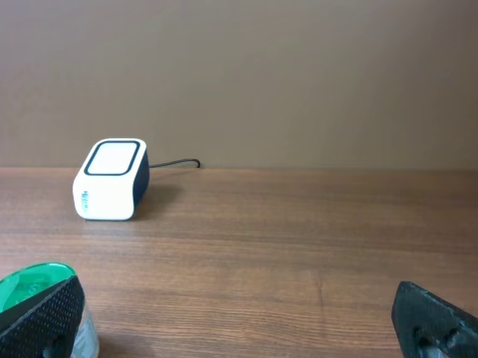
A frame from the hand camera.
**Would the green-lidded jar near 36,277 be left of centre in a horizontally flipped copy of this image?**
No.

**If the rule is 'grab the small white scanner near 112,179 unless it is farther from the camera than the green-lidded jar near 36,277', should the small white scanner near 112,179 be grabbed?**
No.

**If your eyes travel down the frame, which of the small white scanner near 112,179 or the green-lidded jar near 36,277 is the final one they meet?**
The green-lidded jar.

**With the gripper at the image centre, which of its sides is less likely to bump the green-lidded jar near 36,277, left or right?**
Right.

